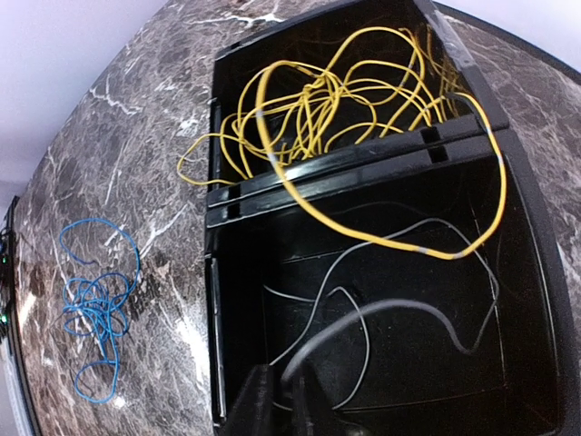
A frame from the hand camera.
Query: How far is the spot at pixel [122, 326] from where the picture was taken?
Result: 26.1 cm.
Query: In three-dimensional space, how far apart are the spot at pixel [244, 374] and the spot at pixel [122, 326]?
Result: 16.4 cm.
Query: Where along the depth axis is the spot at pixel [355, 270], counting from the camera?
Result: 18.2 cm.
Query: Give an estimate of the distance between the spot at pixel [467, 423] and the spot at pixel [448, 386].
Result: 2.6 cm.
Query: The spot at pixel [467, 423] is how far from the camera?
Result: 12.2 cm.
